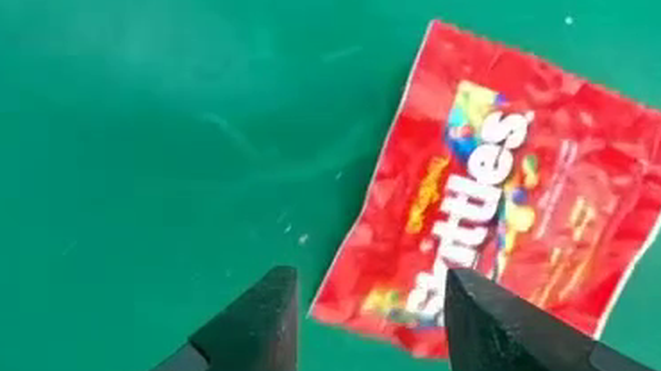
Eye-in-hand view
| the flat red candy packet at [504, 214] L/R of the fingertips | right |
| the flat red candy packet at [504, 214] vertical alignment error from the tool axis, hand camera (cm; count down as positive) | -0.1 |
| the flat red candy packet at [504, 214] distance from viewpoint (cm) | 14.7 |
